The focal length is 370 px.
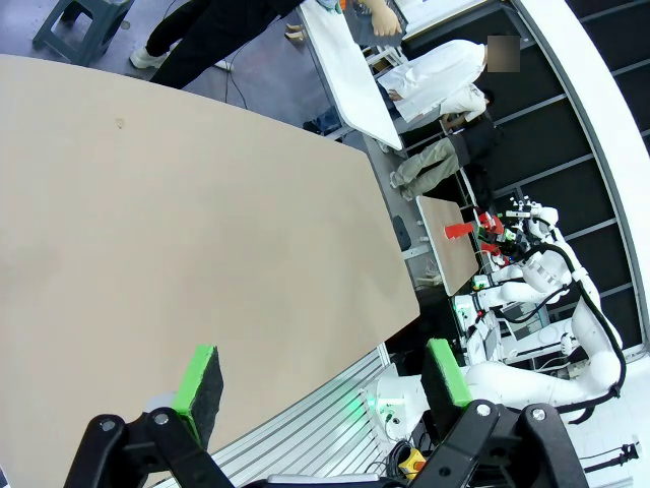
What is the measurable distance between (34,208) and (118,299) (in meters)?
0.155

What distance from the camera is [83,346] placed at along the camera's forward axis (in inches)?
13.62

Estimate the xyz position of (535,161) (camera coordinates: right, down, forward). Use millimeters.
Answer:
(2753, -1151, 4154)

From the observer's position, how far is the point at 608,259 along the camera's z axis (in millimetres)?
3735

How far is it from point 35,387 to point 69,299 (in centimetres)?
11.1

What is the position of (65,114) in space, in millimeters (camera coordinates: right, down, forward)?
(-354, -186, 394)

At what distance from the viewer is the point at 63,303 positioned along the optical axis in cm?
34.1

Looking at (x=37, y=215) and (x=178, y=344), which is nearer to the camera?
(x=37, y=215)

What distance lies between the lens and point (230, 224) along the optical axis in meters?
0.609

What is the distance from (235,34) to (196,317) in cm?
114.3

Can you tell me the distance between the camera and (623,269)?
3.627m

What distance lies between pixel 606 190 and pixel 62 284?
5158mm

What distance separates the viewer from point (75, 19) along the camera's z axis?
1.214 m

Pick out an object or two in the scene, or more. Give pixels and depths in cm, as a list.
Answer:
- beige table (202, 202): 57.3 cm

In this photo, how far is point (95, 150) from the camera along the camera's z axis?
0.429 m

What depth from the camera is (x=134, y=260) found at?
0.439 metres

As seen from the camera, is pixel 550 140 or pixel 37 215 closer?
pixel 37 215

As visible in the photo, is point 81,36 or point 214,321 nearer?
point 214,321
